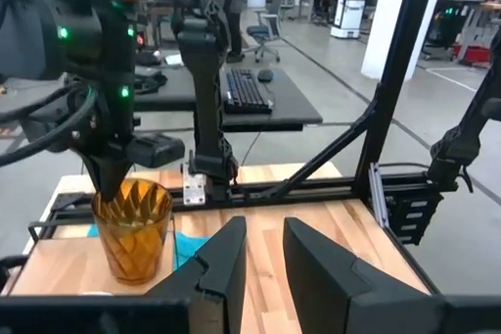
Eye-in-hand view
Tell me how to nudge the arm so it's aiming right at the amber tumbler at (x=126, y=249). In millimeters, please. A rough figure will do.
138 millimeters to the left and 151 millimeters down
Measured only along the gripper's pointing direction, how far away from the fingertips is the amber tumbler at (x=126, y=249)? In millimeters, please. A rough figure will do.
218 millimeters
